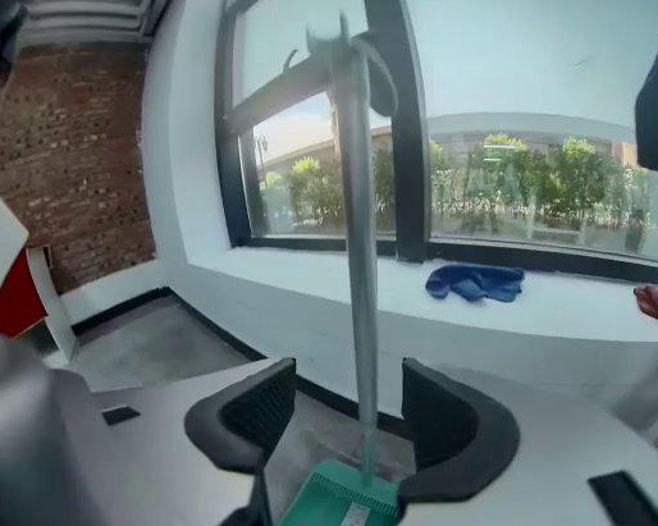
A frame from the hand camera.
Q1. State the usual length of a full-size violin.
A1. About 60 cm.

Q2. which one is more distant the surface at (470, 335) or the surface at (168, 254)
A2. surface at (168, 254)

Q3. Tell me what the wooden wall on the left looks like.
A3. It's brick, not wood.

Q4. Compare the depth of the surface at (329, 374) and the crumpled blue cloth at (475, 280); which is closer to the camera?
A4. crumpled blue cloth at (475, 280)

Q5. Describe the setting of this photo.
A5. It is an indoor room beside large dark-framed windows, with greenery outside.

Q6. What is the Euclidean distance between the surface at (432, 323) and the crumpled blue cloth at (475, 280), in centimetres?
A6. 15.4

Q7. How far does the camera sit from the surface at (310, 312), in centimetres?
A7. 42.4

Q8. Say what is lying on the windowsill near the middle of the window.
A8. A crumpled blue cloth is lying on the windowsill.

